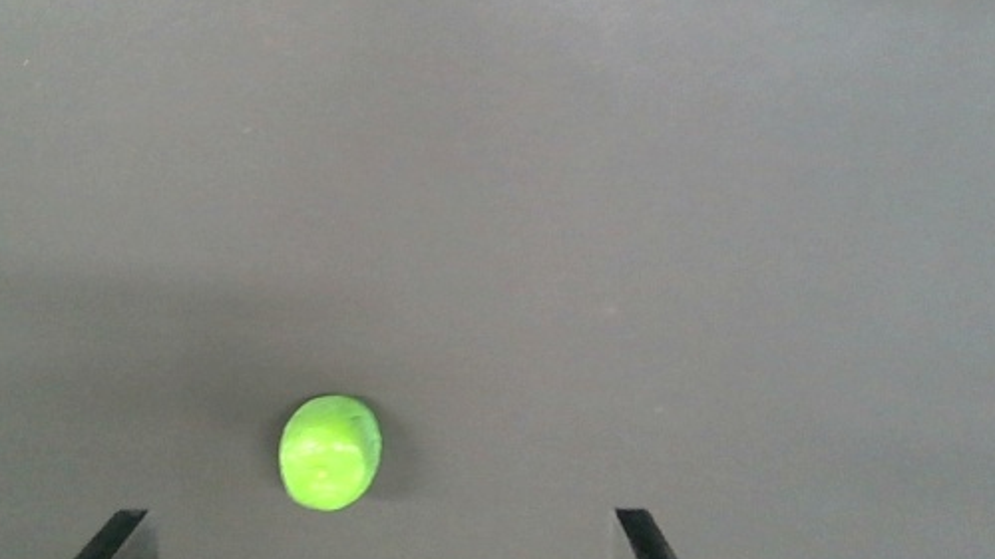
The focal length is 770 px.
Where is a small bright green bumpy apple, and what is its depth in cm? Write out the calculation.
Location: (331, 442)
Edge pixels: (330, 396), (330, 510)
Span in the image = 510 - 396 = 114 px
Physical span ~ 8.3 cm
Distance = focal length * physical span / span in the image = 770 * 8.3 / 114 = 56.1 cm
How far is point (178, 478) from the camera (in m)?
0.61
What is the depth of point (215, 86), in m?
0.54
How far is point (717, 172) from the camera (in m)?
0.54
